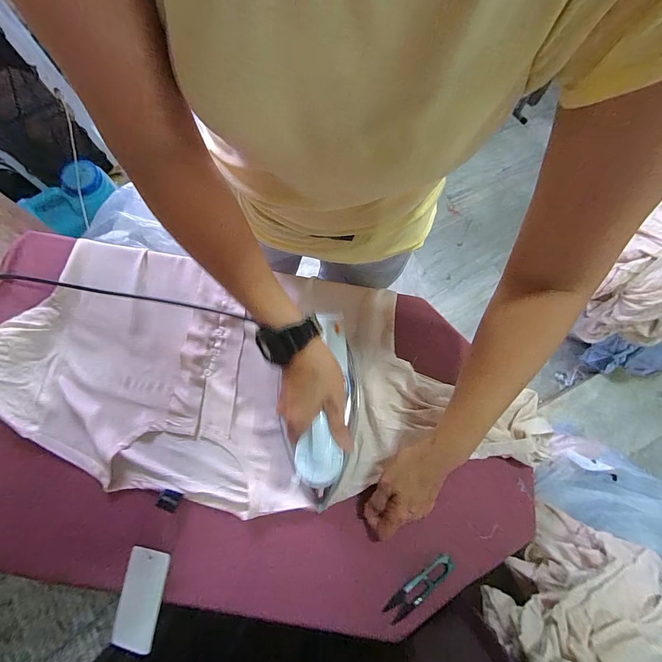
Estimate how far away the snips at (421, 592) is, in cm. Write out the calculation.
Opposite edges: (384, 612), (449, 555)
Real size: about 10.6 cm
Apparent size = sqrt((449 - 384)^2 + (612 - 555)^2) = 86 px
Focal length: about 320 px
Distance from the camera = focal length * real size / apparent size = 320 * 10.6 / 86 = 39.4 cm
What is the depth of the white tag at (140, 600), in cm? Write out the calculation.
Opposite edges: (151, 548), (129, 652)
Real size: about 12.7 cm
Apparent size = sqrt((151 - 129)^2 + (652 - 548)^2) = 106 px
Distance from the camera = focal length * real size / apparent size = 320 * 12.7 / 106 = 38.3 cm
